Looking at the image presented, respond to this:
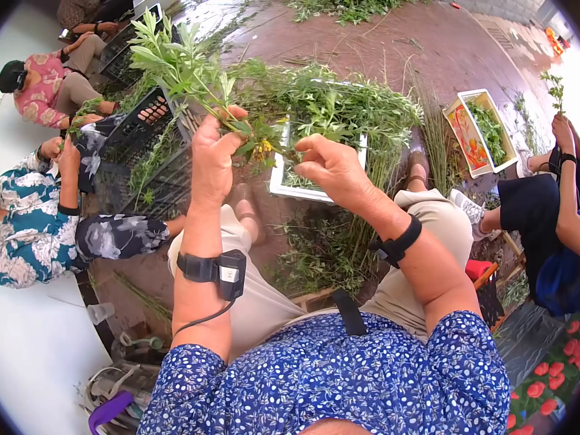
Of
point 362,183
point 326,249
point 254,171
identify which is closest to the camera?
point 362,183

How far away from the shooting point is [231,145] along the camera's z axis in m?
0.251

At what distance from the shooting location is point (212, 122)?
0.249 m

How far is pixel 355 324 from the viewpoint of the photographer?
0.322m

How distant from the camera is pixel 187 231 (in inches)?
11.13

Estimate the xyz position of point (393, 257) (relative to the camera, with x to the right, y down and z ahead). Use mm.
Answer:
(157, 60, 308)

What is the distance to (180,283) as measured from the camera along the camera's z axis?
0.289 m

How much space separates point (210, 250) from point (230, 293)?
0.065 meters

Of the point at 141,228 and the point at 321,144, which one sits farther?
the point at 141,228

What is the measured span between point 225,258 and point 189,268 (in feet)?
0.183

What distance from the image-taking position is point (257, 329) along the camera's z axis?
35.9 centimetres

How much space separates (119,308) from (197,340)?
1024 mm

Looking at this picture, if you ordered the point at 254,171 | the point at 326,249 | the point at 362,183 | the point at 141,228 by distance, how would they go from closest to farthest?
the point at 362,183, the point at 141,228, the point at 326,249, the point at 254,171

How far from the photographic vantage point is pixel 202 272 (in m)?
0.282

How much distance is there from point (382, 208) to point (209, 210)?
23.0 cm

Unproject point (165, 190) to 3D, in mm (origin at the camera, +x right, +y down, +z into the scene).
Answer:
(-459, -101, 730)

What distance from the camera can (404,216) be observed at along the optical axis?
0.285 m

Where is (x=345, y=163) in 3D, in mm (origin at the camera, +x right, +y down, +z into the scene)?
(72, -70, 278)

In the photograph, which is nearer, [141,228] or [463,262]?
[463,262]

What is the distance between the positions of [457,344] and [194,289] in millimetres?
349

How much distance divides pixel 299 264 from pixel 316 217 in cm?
17.2

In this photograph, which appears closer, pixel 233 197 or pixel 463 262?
pixel 463 262

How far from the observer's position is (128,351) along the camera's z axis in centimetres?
73.9
